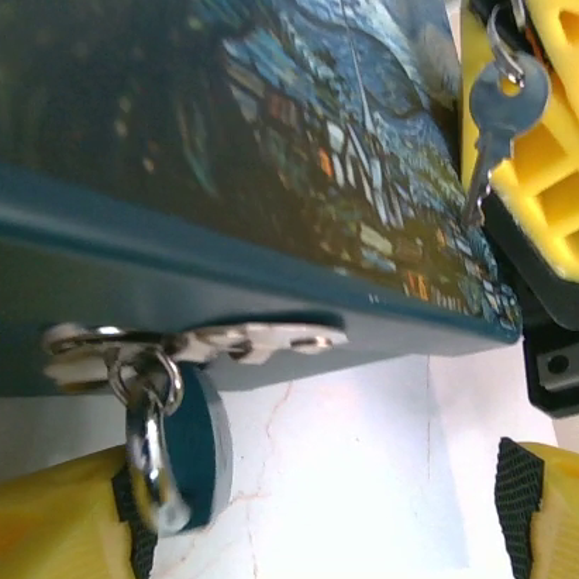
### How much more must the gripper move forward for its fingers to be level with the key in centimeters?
2.7 centimeters

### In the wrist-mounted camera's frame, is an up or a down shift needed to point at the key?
Up

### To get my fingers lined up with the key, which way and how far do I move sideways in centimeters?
Right: 3.0 centimeters

